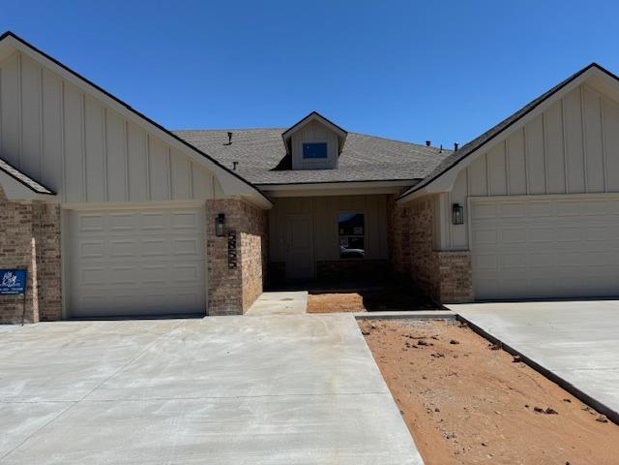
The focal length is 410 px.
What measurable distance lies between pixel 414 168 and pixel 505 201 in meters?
3.99

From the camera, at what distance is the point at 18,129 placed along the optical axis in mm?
9039

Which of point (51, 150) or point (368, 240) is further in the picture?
point (368, 240)

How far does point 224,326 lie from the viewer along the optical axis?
7.92m

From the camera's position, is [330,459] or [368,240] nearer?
[330,459]

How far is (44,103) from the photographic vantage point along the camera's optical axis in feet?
29.5

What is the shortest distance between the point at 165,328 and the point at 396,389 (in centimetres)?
495

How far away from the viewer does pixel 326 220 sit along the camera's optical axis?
15461mm

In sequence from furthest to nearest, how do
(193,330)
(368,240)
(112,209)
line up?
(368,240) > (112,209) > (193,330)

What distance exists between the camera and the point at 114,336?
7.45 m

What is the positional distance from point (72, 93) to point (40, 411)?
7.19 meters

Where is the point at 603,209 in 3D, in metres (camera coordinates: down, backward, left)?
(-0.55, -9.86, -7.05)

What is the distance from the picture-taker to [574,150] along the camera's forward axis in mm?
9664

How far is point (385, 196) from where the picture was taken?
15414 mm

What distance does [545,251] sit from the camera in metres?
9.86

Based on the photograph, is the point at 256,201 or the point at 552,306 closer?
the point at 552,306

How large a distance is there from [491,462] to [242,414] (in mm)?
2285

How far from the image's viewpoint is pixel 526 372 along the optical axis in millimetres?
5195

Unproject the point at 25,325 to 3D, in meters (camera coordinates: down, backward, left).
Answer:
(1.94, -8.62, 5.96)

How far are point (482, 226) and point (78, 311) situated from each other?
31.3 feet

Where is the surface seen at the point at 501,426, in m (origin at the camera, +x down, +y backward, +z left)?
(1.80, -3.81, -1.78)

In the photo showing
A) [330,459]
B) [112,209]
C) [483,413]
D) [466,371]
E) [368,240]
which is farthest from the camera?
[368,240]

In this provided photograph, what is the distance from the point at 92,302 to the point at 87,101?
4.45 m
